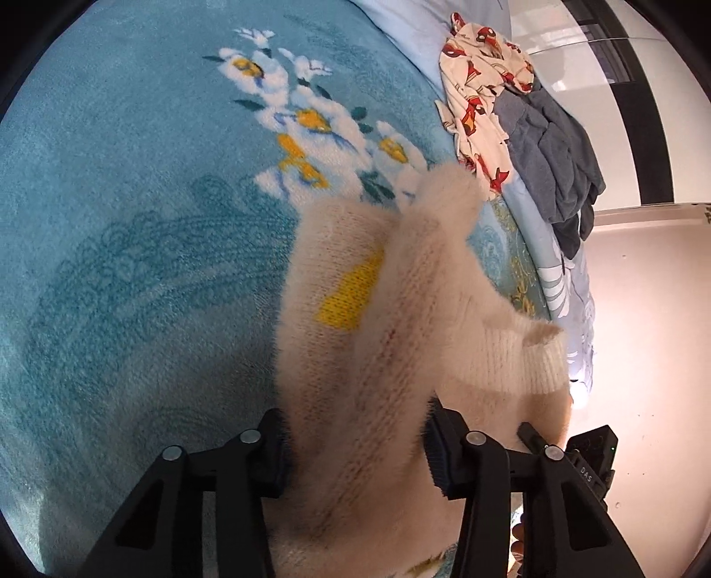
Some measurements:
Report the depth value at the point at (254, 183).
126 mm.
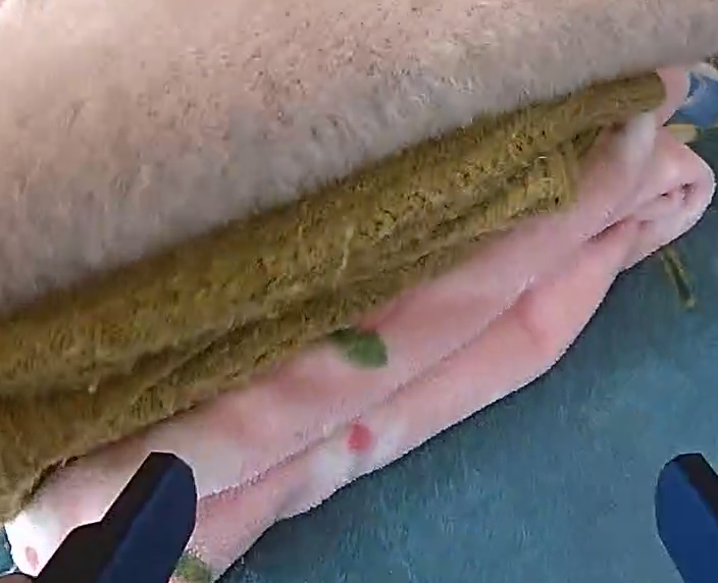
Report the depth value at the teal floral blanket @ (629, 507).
179 mm.
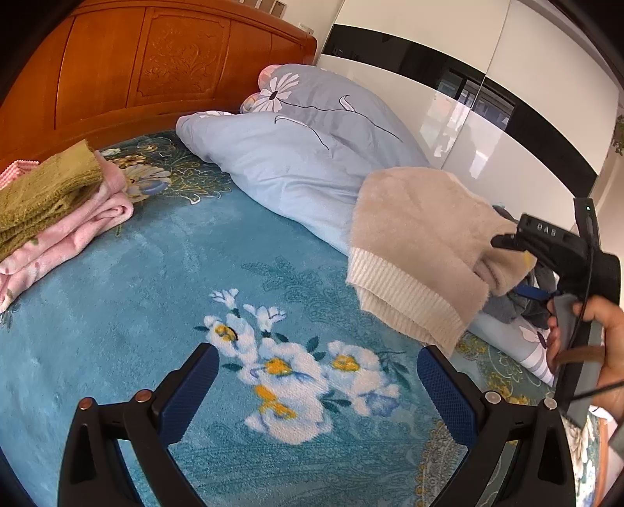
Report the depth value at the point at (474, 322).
332 mm.
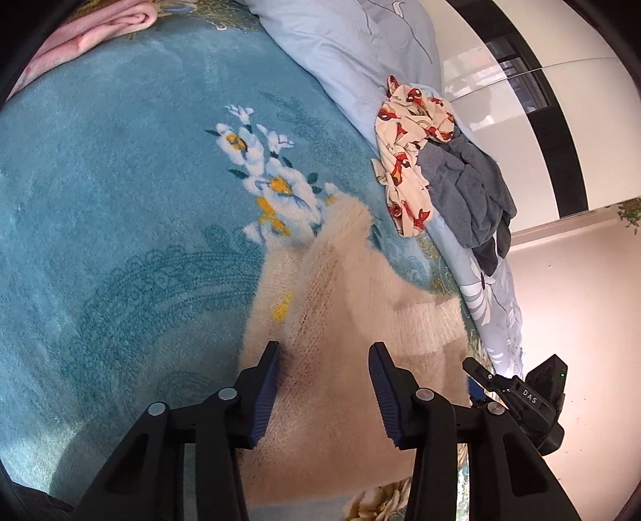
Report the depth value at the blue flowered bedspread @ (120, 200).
125 mm.
